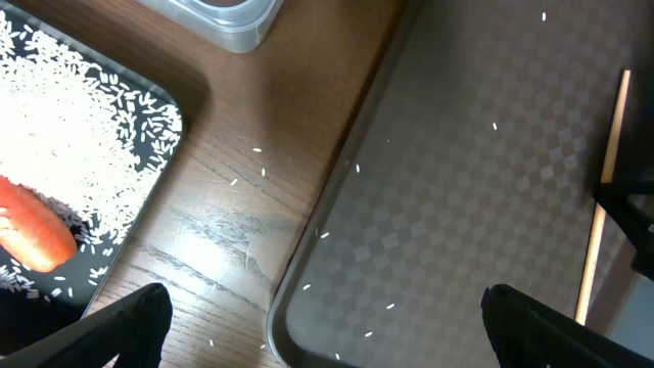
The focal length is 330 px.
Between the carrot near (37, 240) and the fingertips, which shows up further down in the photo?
the fingertips
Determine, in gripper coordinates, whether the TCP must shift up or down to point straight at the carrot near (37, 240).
down
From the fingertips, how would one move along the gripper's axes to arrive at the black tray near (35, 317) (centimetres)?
20.3 cm to the left / 11.0 cm down / 9.2 cm forward
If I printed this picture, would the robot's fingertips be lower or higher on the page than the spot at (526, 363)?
higher
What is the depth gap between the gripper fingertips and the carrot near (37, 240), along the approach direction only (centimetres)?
approx. 9.8 cm
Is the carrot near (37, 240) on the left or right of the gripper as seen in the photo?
left
